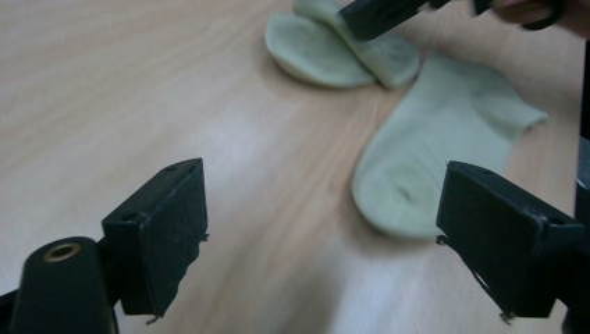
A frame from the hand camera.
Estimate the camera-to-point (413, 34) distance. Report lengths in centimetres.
Looks like 26.0 centimeters.
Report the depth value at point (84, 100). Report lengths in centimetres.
Point (84, 100) sits about 14.7 centimeters away.
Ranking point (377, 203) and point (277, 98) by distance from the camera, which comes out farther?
Point (277, 98) is farther.
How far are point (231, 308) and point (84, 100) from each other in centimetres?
Roughly 12.2 centimeters.
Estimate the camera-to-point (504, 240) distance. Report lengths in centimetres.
7.1 centimeters.
